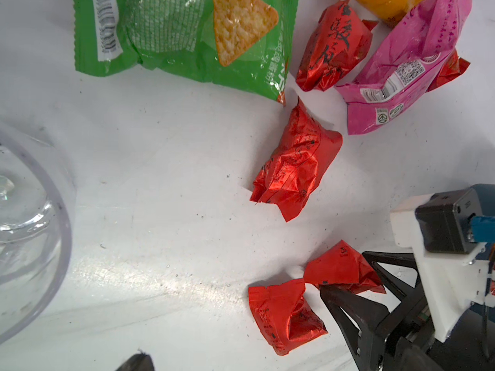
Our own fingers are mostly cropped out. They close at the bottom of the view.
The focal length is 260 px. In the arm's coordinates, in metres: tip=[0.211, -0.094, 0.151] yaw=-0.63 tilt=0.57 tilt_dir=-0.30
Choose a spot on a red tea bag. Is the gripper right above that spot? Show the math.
Red tea bag: pixel (289, 322)
Where the gripper would land: (174, 236)
Offset right in the image ≈ 0.083 m
Offset up in the image ≈ -0.082 m
Image right, in the arm's axes = (cos(yaw), sin(yaw)) = (cos(-0.63), sin(-0.63)) = (0.808, -0.589)
Image up, in the arm's axes = (-sin(yaw), cos(yaw)) = (0.589, 0.808)
Move = offset right · image right + offset up · image up = 0.083 · (0.808, -0.589) + (-0.082) · (0.589, 0.808) = (0.019, -0.115) m
Target = tip + move = (0.211, -0.094) + (0.019, -0.115) = (0.230, -0.209) m
Length of the move = √(0.019² + (-0.115)²) = 0.117 m
Lined up (within 0.02 m)? 0.117 ≥ 0.02, so no
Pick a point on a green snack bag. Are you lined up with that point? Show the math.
Green snack bag: pixel (207, 29)
Where the gripper would land: (174, 236)
Offset right in the image ≈ 0.024 m
Offset up in the image ≈ 0.128 m
Image right, in the arm's axes = (cos(yaw), sin(yaw)) = (cos(-0.63), sin(-0.63)) = (0.808, -0.589)
Image up, in the arm's axes = (-sin(yaw), cos(yaw)) = (0.589, 0.808)
Move = offset right · image right + offset up · image up = 0.024 · (0.808, -0.589) + 0.128 · (0.589, 0.808) = (0.095, 0.089) m
Target = tip + move = (0.211, -0.094) + (0.095, 0.089) = (0.306, -0.005) m
Length of the move = √(0.095² + 0.089²) = 0.130 m
Lined up (within 0.02 m)? 0.130 ≥ 0.02, so no
